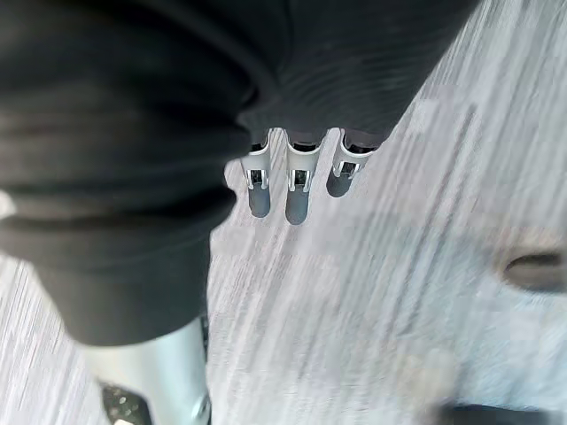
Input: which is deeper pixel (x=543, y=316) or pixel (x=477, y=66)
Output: pixel (x=477, y=66)
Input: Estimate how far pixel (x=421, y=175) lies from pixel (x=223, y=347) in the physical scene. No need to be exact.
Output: approximately 62 centimetres
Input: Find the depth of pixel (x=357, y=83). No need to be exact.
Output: approximately 7 centimetres
